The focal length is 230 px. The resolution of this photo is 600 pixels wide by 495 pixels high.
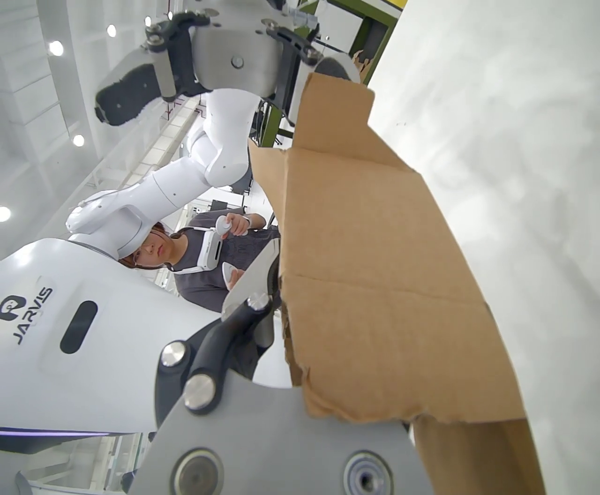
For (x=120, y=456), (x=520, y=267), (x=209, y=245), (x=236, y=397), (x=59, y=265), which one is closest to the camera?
(x=236, y=397)

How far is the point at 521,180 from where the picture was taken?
0.207 meters

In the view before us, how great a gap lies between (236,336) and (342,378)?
0.035 m

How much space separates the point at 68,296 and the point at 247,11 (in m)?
0.376

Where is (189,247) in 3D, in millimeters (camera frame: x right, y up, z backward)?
(-414, -50, -861)

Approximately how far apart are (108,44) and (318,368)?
20.277 feet

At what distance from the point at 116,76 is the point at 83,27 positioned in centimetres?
566.1

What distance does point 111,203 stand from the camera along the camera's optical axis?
1.348 feet

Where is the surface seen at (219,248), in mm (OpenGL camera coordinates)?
(-295, -53, -859)

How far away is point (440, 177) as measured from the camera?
0.302 meters

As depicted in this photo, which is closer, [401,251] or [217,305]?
[401,251]

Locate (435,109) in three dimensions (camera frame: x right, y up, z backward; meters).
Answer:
(0.210, 0.187, -0.321)

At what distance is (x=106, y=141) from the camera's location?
4369 millimetres

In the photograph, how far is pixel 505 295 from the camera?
0.207 metres

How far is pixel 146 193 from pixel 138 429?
398mm

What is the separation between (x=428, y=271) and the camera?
0.272 ft

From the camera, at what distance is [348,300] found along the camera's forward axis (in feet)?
0.227

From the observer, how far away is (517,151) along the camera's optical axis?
21.3 cm

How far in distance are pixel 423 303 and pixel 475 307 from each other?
0.021 meters

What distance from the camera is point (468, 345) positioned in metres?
0.067

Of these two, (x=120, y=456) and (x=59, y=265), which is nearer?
(x=59, y=265)

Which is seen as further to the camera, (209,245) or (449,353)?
(209,245)

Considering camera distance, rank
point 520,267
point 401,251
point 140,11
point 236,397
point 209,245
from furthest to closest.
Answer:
1. point 140,11
2. point 209,245
3. point 520,267
4. point 401,251
5. point 236,397
